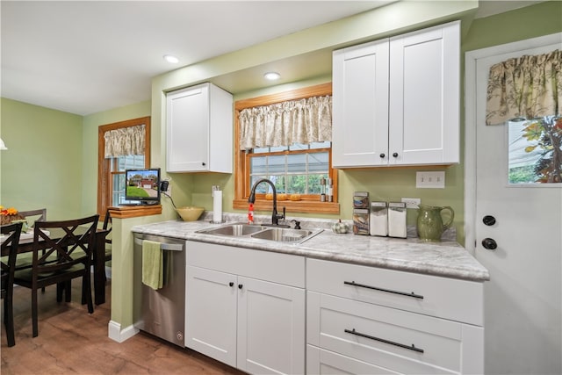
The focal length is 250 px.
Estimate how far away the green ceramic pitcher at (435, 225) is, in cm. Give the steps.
Endpoints: (416, 222), (453, 222)
Physical size ~ 24.8 cm
Size in pixels = 453 - 416 = 37 px
Distance = focal length * physical size / size in pixels = 250 * 24.8 / 37 = 167.6 cm
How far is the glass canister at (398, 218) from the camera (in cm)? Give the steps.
Endpoints: (397, 202), (397, 237)
Physical size ~ 25.0 cm
Size in pixels = 237 - 202 = 35 px
Distance = focal length * physical size / size in pixels = 250 * 25.0 / 35 = 178.6 cm
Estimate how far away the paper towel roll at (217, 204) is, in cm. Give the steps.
Endpoints: (217, 189), (217, 223)
Physical size ~ 33.2 cm
Size in pixels = 223 - 189 = 34 px
Distance = focal length * physical size / size in pixels = 250 * 33.2 / 34 = 244.1 cm
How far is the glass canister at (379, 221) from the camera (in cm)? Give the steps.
Endpoints: (378, 201), (378, 236)
Physical size ~ 25.3 cm
Size in pixels = 236 - 201 = 35 px
Distance = focal length * physical size / size in pixels = 250 * 25.3 / 35 = 180.7 cm
